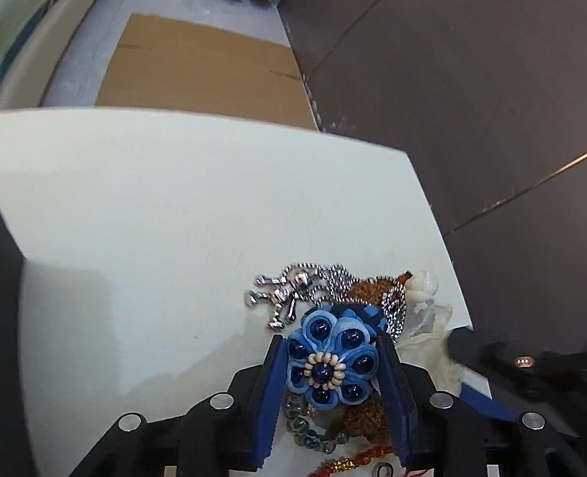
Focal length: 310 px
The surface at (407, 258) vs the surface at (185, 124): is the first one farther from the camera? (yes/no)
=> yes
Depth order question: does the surface at (328, 179) come after the surface at (445, 37) going away from the camera? (yes/no)
=> no
How do the surface at (512, 151) and the surface at (144, 281) compare, which is closer to the camera? Reply in plain English.
=> The surface at (144, 281) is closest.
Checking: how far is the surface at (328, 179) from the surface at (512, 151) in centimeters? Reply in plain English.
=> ~49cm
I'd like the distance from the camera to the surface at (434, 132). Give it in centimeters. Reply in plain English.
=> About 63cm.
Please compute the straight-line distance between the surface at (434, 132) and the surface at (144, 281). Give it in centimeters. Reply in plain English.
=> Estimated: 68cm.
